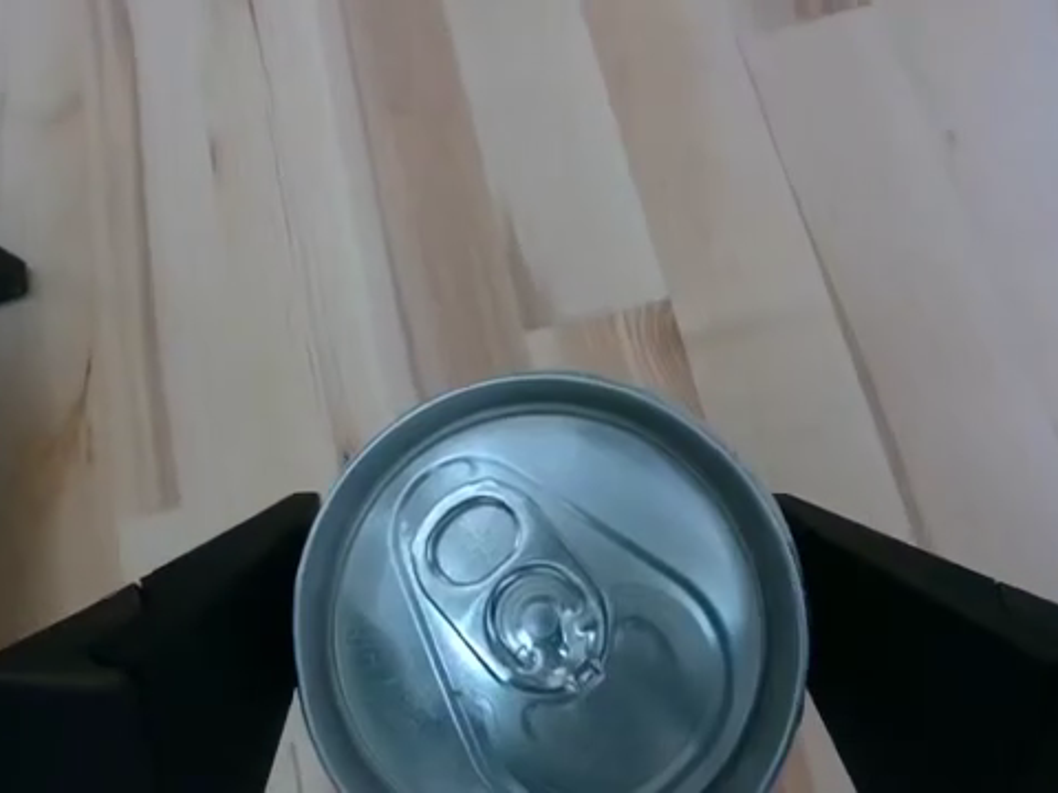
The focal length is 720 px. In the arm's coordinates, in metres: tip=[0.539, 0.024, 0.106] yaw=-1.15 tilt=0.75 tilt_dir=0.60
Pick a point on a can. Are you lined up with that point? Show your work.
Can: at (549, 620)
Where the gripper would land, going straight down: (542, 529)
Gap right in the image ≈ 0.002 m
Gap up in the image ≈ -0.016 m
Image right, in the arm's axes = (cos(yaw), sin(yaw)) = (cos(-1.15), sin(-1.15)) = (0.408, -0.913)
Image up, in the arm's axes = (-sin(yaw), cos(yaw)) = (0.913, 0.408)
Move = gap right · image right + gap up · image up = 0.002 · (0.408, -0.913) + (-0.016) · (0.913, 0.408) = (-0.014, -0.008) m
Goal = tip + move = (0.539, 0.024) + (-0.014, -0.008) = (0.525, 0.016) m
Length of the move = √((-0.014)² + (-0.008)²) = 0.016 m
Lined up (within 0.02 m)? 0.016 < 0.02, so yes
